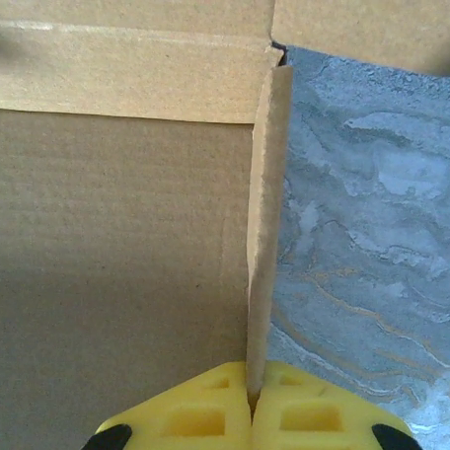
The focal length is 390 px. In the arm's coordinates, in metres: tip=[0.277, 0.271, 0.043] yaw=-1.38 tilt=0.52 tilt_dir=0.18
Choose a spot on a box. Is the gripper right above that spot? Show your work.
Box: at (109, 148)
Spot straight below the gripper: (250, 358)
Error right in the image ≈ -0.042 m
Error up in the image ≈ 0.066 m
Image right, in the arm's axes = (cos(yaw), sin(yaw)) = (cos(-1.38), sin(-1.38)) = (0.190, -0.982)
Image up, in the arm's axes = (-sin(yaw), cos(yaw)) = (0.982, 0.190)
Move = error right × image right + error up × image up = -0.042 × (0.190, -0.982) + 0.066 × (0.982, 0.190) = (0.057, 0.054) m
Target = tip + move = (0.277, 0.271) + (0.057, 0.054) = (0.334, 0.325) m
Distance to move = √(0.057² + 0.054²) = 0.079 m
Lined up (within 0.02 m)? 0.079 ≥ 0.02, so no
